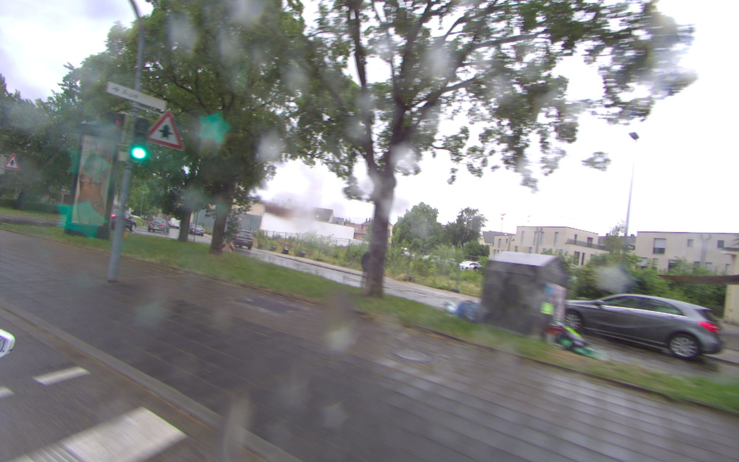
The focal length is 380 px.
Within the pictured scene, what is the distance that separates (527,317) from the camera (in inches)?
292

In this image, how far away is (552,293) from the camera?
7.88m

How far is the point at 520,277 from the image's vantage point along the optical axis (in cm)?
770

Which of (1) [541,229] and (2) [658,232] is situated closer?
(2) [658,232]

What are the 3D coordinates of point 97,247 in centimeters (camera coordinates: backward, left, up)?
(-1208, 871, -20)

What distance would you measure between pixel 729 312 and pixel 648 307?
16971mm

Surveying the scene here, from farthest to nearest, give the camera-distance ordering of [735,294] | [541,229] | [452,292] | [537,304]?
[541,229]
[735,294]
[452,292]
[537,304]

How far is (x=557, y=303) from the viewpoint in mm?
8011

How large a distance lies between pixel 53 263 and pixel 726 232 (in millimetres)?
67884

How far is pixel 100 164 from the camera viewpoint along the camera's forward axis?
50.1 ft

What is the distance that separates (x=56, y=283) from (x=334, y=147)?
652cm

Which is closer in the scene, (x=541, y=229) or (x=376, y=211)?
(x=376, y=211)

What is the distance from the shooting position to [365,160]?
931 cm

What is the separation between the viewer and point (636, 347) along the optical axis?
417 inches

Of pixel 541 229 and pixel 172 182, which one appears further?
pixel 541 229

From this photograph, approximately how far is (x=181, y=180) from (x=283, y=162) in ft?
24.2

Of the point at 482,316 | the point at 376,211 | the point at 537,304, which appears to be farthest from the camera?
the point at 376,211

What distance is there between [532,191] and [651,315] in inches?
220

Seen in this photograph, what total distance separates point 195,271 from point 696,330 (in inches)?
507

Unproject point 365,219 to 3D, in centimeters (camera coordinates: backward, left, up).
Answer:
(-926, 13, 51)

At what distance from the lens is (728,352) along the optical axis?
1150 centimetres

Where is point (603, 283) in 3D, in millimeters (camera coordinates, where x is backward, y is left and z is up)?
(-14904, -9126, -1586)

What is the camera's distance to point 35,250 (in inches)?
412
